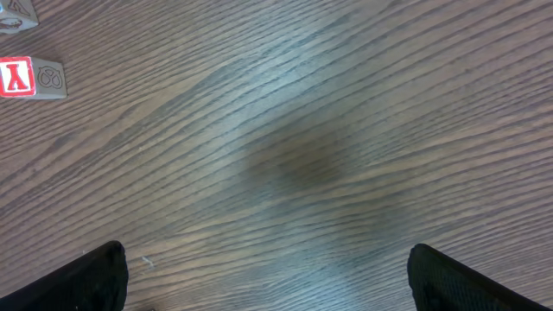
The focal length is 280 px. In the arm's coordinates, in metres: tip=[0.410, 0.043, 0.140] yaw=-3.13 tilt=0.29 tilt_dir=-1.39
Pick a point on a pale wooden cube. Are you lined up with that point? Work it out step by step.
Pale wooden cube: pixel (31, 76)
Going straight down, the gripper lands at: (283, 171)
Offset right in the image ≈ -0.196 m
Offset up in the image ≈ 0.076 m
Image right, in the arm's axes = (cos(yaw), sin(yaw)) = (cos(-3.13), sin(-3.13)) = (-1.000, -0.012)
Image up, in the arm's axes = (-sin(yaw), cos(yaw)) = (0.012, -1.000)
Move = offset right × image right + offset up × image up = -0.196 × (-1.000, -0.012) + 0.076 × (0.012, -1.000) = (0.197, -0.074) m
Goal = tip + move = (0.410, 0.043) + (0.197, -0.074) = (0.607, -0.031) m
Length of the move = √(0.197² + (-0.074)²) = 0.210 m
Lined up (within 0.02 m)? 0.210 ≥ 0.02, so no
